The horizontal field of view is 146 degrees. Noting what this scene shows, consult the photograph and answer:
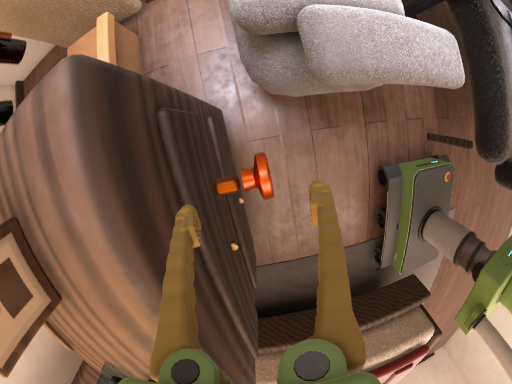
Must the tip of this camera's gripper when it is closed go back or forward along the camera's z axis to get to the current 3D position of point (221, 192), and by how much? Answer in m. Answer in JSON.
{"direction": "forward", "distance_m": 0.083}

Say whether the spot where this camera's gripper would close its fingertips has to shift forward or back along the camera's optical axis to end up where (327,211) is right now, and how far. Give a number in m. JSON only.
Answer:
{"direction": "back", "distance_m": 0.055}

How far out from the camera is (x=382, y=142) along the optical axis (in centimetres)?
84.8

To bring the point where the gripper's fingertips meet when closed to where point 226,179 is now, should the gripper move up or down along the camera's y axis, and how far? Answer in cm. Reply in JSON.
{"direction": "up", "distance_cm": 2.8}

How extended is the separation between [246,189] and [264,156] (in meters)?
0.050

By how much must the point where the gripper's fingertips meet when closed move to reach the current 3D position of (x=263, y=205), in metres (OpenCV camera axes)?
(0.038, 0.052, 0.773)

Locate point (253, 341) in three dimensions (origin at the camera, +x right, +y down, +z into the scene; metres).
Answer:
(-0.006, 0.362, 0.395)

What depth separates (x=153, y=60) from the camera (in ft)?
2.330

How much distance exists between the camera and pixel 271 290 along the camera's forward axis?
112.1cm

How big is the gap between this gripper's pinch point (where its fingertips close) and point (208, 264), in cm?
16.3

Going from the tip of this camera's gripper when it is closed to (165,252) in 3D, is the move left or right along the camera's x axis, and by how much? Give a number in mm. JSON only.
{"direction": "left", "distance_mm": 92}

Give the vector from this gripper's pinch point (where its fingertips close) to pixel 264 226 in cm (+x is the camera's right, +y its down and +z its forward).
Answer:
(4.4, 15.8, 80.9)

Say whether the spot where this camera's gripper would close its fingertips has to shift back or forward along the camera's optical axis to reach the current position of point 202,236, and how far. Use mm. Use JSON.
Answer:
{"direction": "forward", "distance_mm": 98}

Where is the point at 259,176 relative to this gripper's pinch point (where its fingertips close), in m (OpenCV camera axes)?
(0.007, -0.030, 0.068)

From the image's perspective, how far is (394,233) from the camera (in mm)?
844

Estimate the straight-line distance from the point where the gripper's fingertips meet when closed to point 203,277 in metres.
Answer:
0.168

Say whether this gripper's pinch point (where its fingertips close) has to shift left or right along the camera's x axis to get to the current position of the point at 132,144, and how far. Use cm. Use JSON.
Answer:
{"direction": "left", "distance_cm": 11.5}

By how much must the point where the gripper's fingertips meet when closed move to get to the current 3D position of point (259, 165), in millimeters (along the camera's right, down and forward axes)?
(7, -44, 69)

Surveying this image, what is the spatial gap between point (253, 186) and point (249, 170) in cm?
2.2

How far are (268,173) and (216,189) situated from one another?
0.070 meters
